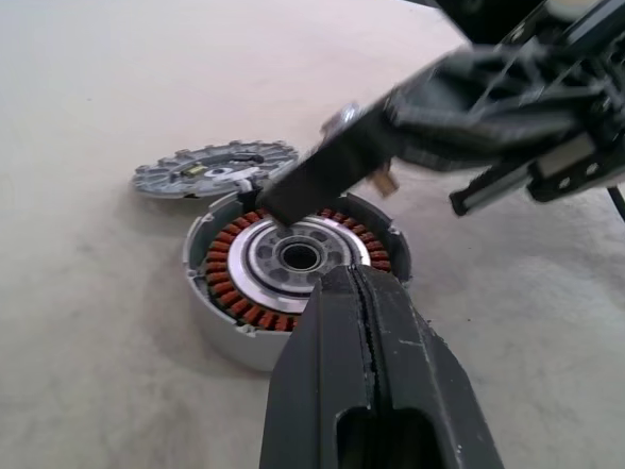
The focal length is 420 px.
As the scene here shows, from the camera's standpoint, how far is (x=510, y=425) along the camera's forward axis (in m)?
0.149

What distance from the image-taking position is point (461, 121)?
93mm

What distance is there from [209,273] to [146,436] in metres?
0.060

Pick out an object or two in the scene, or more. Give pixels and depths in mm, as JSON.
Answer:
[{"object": "motor housing", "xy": [231, 277], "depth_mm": 156}]

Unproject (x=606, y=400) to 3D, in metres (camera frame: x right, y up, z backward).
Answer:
(0.116, -0.066, -0.162)

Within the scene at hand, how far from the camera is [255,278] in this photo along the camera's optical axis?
15.6 cm

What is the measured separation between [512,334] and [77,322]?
0.606ft

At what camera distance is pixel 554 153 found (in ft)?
0.412

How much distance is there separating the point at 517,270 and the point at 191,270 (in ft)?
0.526

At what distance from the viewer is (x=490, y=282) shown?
0.205m

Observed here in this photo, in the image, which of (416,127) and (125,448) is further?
(125,448)

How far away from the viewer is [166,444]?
13.8cm

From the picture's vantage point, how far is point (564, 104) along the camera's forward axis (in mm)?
108

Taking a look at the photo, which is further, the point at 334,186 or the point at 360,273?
the point at 334,186

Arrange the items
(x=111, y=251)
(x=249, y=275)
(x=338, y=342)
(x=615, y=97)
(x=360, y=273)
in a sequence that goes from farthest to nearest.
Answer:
(x=111, y=251) > (x=249, y=275) > (x=615, y=97) > (x=360, y=273) > (x=338, y=342)

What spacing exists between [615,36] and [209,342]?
163 millimetres

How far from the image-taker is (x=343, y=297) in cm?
7.7

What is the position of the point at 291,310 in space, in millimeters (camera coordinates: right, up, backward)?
(-7, -26, -147)
